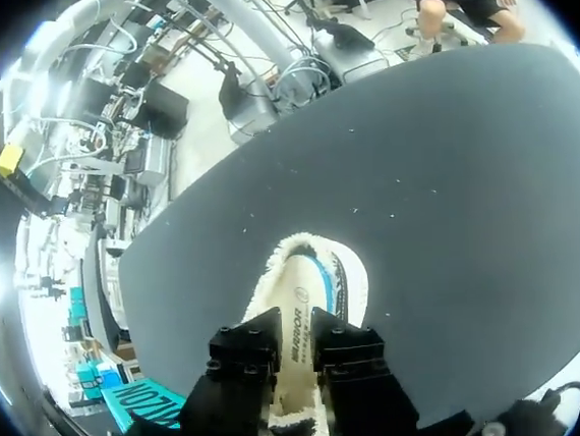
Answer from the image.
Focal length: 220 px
> What's the range from the camera to the shoe at (316, 276), in cm? Format: JSON
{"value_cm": 12.6}
> The printed cream insole at (296, 328) — depth, in cm? Format: JSON
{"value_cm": 11.6}
> How far off is point (131, 293) from whoever took this picture, in cm? Format: JSON
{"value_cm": 39.1}
> How far does the shoe at (316, 276) sit from the printed cream insole at (296, 328), in cm? Format: JSON
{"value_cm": 3.4}
> Next: depth of point (224, 69) minus depth of point (335, 229). Report lengths in cm. Format: JSON
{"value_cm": 74.7}
